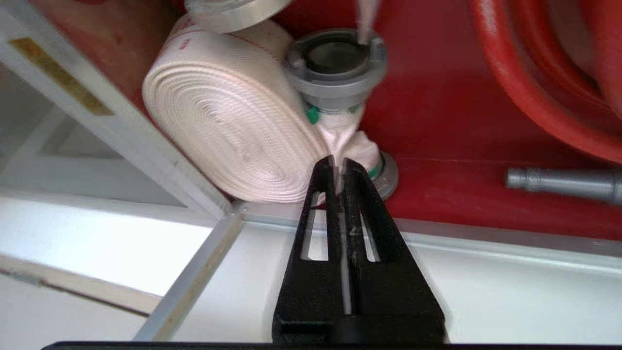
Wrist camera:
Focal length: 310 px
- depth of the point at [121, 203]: 67.4 cm
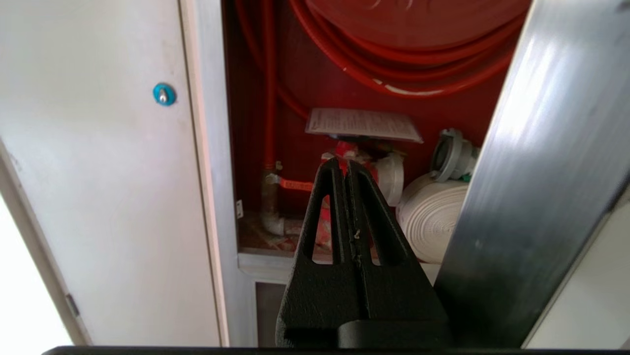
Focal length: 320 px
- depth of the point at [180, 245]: 94.0 cm
